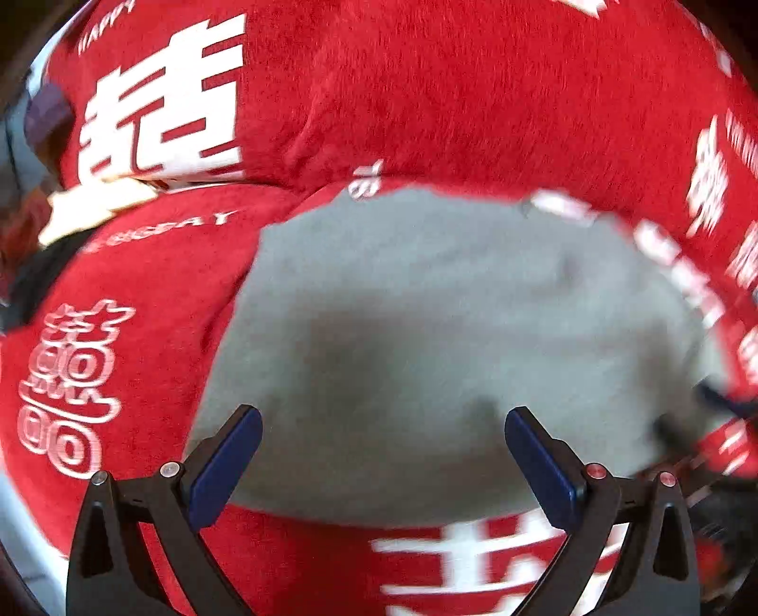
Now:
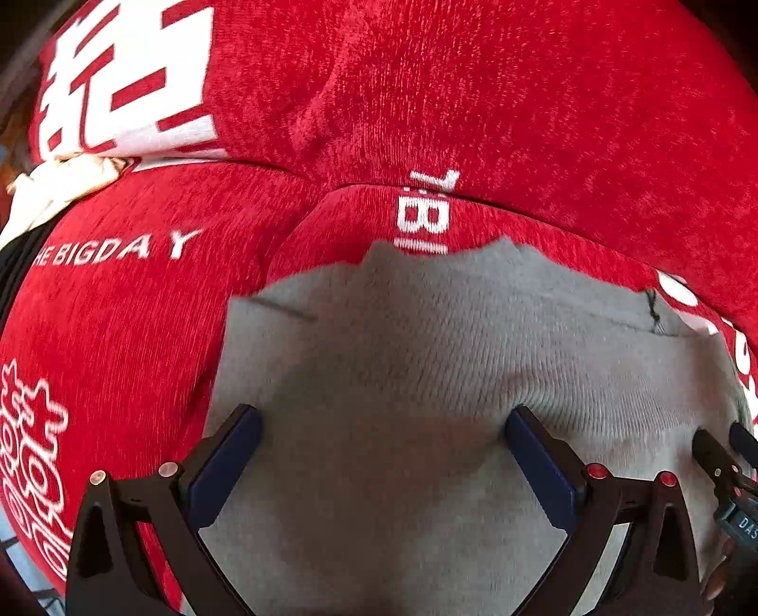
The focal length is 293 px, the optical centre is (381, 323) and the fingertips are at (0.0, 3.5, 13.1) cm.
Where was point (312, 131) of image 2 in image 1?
[297, 154]
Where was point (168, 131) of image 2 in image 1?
[207, 157]
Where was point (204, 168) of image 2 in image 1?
[226, 187]
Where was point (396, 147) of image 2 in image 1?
[346, 156]
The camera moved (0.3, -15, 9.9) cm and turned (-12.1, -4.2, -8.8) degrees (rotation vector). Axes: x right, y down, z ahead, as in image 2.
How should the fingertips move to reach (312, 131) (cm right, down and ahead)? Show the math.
Same point in image 1: (297, 154)
Lens distortion: too large to triangulate
Depth by eye: about 16.0 cm
Right of the camera: about -4.6 cm
Down from the camera: about -12.7 cm
From the fingertips = (right, down, depth) - fingertips = (-4.6, -12.7, 16.0) - (0.0, 3.5, 13.1) = (-4.6, -16.2, 2.9) cm
Between the fingers? no
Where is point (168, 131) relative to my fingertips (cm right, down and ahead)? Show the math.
Same point in image 1: (207, 157)
Lens distortion: too large to triangulate
Depth by eye: about 14.8 cm
Right of the camera: about -17.1 cm
Down from the camera: about -15.4 cm
From the fingertips = (right, down, depth) - fingertips = (-17.1, -15.4, 14.8) - (0.0, 3.5, 13.1) = (-17.1, -18.9, 1.7) cm
Between the fingers? no
